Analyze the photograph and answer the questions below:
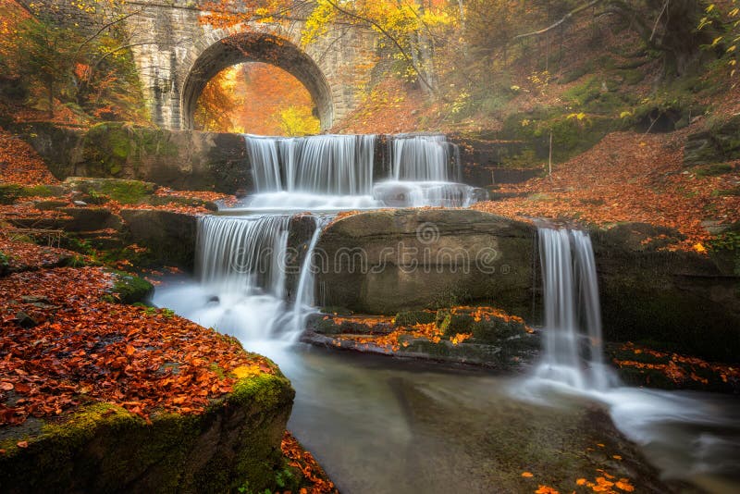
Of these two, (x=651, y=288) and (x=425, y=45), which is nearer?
(x=651, y=288)

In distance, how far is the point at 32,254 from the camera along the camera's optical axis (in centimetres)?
587

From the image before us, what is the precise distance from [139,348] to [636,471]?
4.70 m

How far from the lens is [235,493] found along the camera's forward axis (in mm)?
2533

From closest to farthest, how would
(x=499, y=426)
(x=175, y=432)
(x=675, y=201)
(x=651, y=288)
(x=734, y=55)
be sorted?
(x=175, y=432)
(x=499, y=426)
(x=651, y=288)
(x=675, y=201)
(x=734, y=55)

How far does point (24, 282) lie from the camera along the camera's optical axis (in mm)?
4676

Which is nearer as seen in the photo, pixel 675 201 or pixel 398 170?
pixel 675 201

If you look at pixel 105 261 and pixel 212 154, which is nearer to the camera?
pixel 105 261

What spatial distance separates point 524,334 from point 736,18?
10.4m

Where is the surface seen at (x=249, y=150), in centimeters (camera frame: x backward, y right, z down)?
(-1230, -389, -311)

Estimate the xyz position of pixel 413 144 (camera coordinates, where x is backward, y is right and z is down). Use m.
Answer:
(-12.04, 1.38, -3.22)

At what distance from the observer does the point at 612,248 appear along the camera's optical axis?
664 cm

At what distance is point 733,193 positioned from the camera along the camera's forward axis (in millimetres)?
6875

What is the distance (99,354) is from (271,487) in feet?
5.32

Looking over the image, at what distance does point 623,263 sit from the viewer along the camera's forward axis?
21.4ft

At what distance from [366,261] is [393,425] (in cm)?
331

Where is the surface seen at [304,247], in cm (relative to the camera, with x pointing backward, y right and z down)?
(-768, -131, 1)

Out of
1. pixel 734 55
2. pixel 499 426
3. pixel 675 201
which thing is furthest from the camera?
pixel 734 55

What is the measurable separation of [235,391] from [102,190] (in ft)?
29.0

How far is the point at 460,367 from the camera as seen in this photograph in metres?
5.83

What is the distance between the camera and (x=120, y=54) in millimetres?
15195

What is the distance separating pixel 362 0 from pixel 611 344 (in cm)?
1727

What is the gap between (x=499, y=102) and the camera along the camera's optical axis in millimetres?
14023
